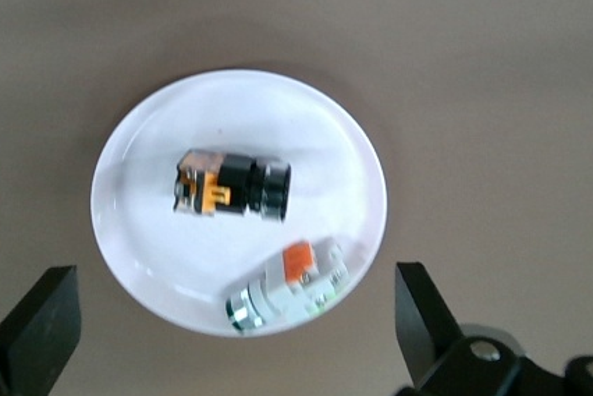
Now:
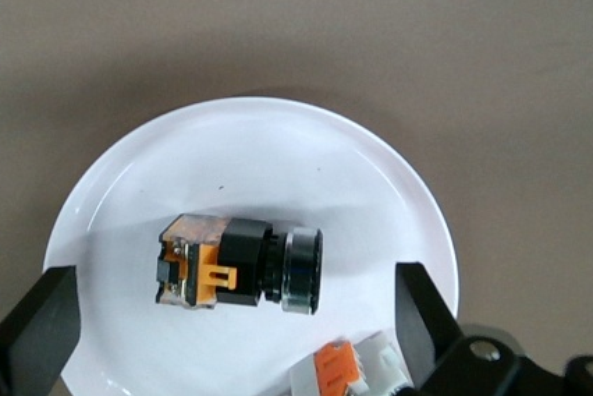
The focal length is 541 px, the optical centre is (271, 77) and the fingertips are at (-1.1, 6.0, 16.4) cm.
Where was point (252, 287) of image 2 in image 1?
[241, 202]
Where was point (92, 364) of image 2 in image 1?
[125, 252]
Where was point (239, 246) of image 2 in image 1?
[232, 175]
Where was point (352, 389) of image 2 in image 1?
[307, 272]
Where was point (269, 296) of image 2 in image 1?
[252, 208]
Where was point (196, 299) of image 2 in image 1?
[202, 208]
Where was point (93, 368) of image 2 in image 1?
[126, 255]
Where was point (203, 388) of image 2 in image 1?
[203, 270]
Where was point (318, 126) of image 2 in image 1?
[294, 92]
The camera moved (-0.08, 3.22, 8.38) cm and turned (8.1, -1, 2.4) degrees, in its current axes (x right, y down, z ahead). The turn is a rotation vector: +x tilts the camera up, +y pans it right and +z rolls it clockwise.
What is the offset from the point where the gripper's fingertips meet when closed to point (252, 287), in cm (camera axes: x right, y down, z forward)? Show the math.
In image 1: (241, 202)
Lens distortion: small
Corrected for the turn = (241, 202) rotated by (-8.1, 1, -2.4) degrees = (256, 287)
Parallax in x = 256 − 252 = 4 px, too small to triangulate
Estimated depth ≈ 21.4 cm
Right of the camera = (x − centre x) × depth / focal length = (252 − 271) × 21.4 / 541 = -0.8 cm
Down from the camera = (y − centre y) × depth / focal length = (287 − 77) × 21.4 / 541 = 8.3 cm
From the fingertips = (right, down, depth) − fingertips = (-0.8, 8.3, 21.4) − (-1.1, 6.0, 16.4) = (0.3, 2.3, 5.0) cm
Between the fingers? no
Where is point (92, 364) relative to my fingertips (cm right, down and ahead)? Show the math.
In image 1: (125, 252)
Lens distortion: small
Corrected for the turn = (125, 252) rotated by (-8.1, 1, -2.4) degrees = (136, 346)
Parallax in x = 136 − 92 = 44 px
Pixels from centre = 136 − 271 = -135 px
Depth = (focal length × move right − pixels from centre × move ahead) / parallax = (541 × (-0.08) − (-135) × 8.38) / 44 = (-43.28 − (-1131.3)) / 44 = 1088.02 / 44 = 24.7 cm
Right of the camera ≈ -8.3 cm
Down from the camera ≈ 13.2 cm
From the fingertips = (right, down, depth) − fingertips = (-8.3, 13.2, 24.7) − (-1.1, 6.0, 16.4) = (-7.2, 7.2, 8.3) cm
Between the fingers? no
